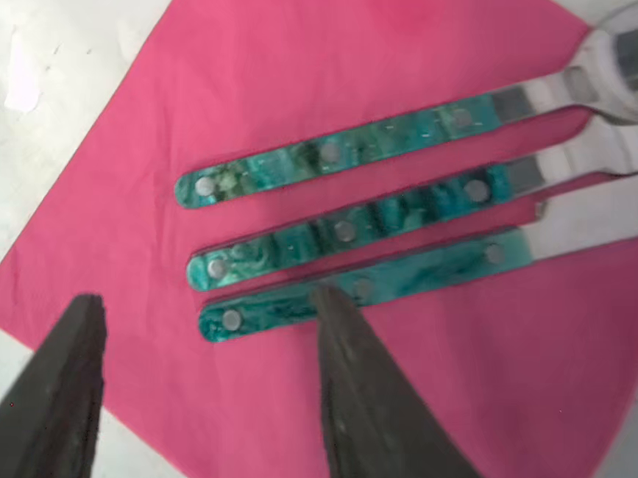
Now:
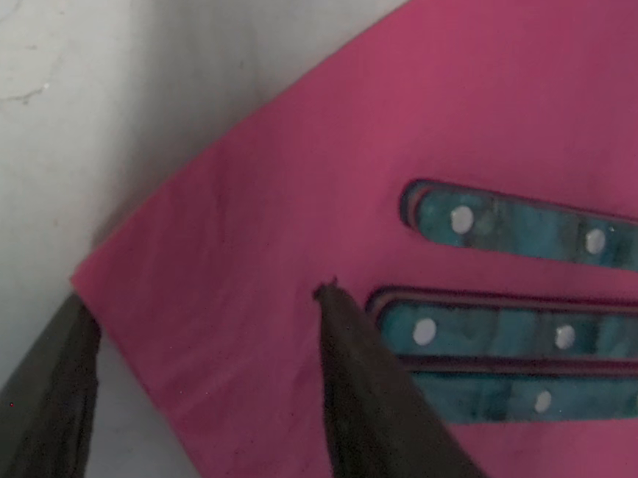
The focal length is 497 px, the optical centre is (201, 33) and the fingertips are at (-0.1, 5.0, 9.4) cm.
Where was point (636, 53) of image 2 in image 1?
[308, 11]
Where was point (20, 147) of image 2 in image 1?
out of view
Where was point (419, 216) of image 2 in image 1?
[179, 197]
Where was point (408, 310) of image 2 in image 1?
[199, 259]
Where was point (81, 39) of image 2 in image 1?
out of view
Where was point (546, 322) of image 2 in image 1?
[321, 226]
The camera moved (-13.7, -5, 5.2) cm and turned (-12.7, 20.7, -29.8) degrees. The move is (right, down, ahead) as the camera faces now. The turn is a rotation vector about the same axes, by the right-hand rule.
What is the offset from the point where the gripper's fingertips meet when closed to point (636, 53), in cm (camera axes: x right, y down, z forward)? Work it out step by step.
Match in image 1: (308, 11)
Lens distortion: small
Corrected for the turn = (308, 11) rotated by (12.7, -20.7, 29.8) degrees = (160, -86)
Disparity in x = 160 − 636 = -476 px
Pixels from centre = 160 − 201 = -41 px
Depth = (focal length × move right − pixels from centre × move ahead) ÷ disparity = (497 × (-13.7) − (-41) × 5.2) ÷ (-476) = (-6808.9 − (-213.2)) ÷ (-476) = -6595.7 ÷ (-476) = 13.9 cm
Right of the camera = (x − centre x) × depth ÷ focal length = (636 − 201) × 13.9 ÷ 497 = 12.2 cm
Down from the camera = (y − centre y) × depth ÷ focal length = (53 − 33) × 13.9 ÷ 497 = 0.6 cm
From the fingertips = (right, down, depth) − fingertips = (12.2, 0.6, 13.9) − (-0.1, 5.0, 9.4) = (12.3, -4.4, 4.5) cm
If I closed now, would that point be between the fingertips? no
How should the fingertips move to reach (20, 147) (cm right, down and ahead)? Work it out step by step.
Match in image 1: out of view, so can't triangulate
Depth ≈ 9.3 cm
Right of the camera = (x − centre x) × depth ÷ focal length = (20 − 201) × 9.3 ÷ 497 = -3.4 cm
Down from the camera = (y − centre y) × depth ÷ focal length = (147 − 33) × 9.3 ÷ 497 = 2.1 cm
From the fingertips = (right, down, depth) − fingertips = (-3.4, 2.1, 9.3) − (-0.1, 5.0, 9.4) = (-3.3, -2.9, -0.1) cm
If I closed now, would that point be between the fingertips? no
